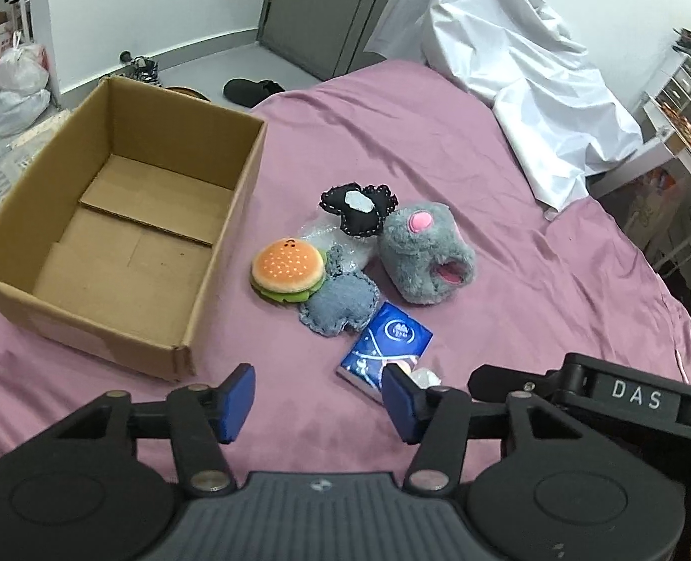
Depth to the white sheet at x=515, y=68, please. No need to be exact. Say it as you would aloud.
sixty-three centimetres
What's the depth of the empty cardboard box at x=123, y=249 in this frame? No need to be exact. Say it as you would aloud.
twenty-six centimetres
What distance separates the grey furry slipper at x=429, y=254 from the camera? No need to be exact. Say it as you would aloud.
twenty-nine centimetres
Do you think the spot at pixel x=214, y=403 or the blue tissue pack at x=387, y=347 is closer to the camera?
the spot at pixel x=214, y=403
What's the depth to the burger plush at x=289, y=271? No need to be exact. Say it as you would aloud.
twenty-eight centimetres
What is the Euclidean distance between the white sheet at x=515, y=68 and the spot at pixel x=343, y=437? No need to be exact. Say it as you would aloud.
seventy-six centimetres
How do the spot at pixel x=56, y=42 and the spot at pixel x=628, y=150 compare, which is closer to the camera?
the spot at pixel x=628, y=150
